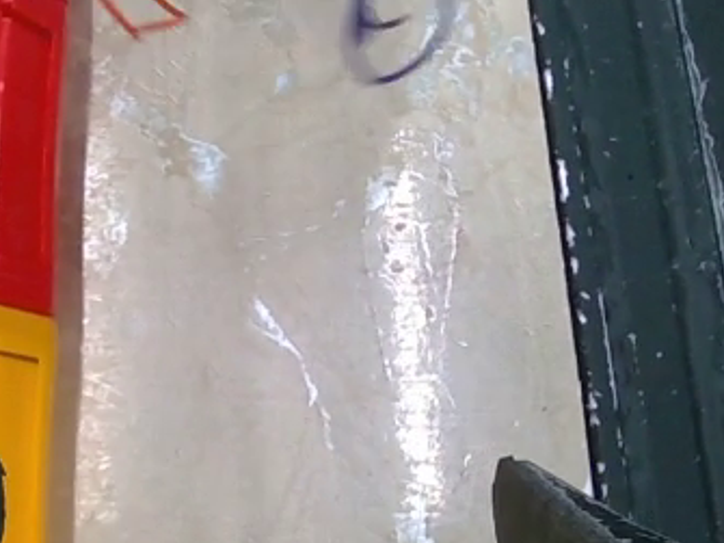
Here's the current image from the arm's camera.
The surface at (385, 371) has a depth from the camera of 32.4 cm.
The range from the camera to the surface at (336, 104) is 35.3 cm.
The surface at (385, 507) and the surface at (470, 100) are 17.0 cm apart.
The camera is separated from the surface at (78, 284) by 31.7 cm.
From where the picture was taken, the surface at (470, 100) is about 36.2 cm away.
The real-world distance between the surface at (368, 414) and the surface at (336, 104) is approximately 12.8 cm.
